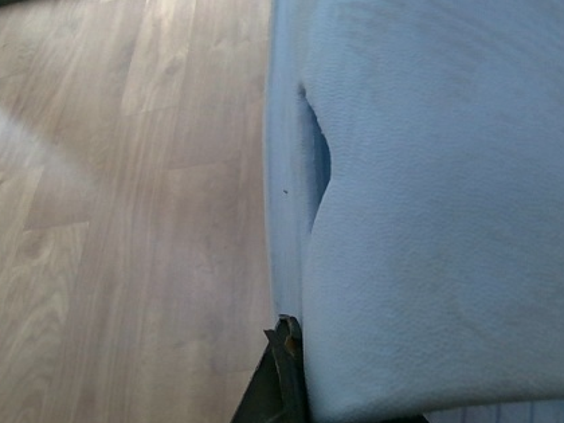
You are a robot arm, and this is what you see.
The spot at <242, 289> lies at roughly 23 in from the camera.
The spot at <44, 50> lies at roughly 38 in from the camera.
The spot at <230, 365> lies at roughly 21 in from the camera.
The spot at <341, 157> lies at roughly 3 in from the camera.
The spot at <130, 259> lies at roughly 26 in from the camera.
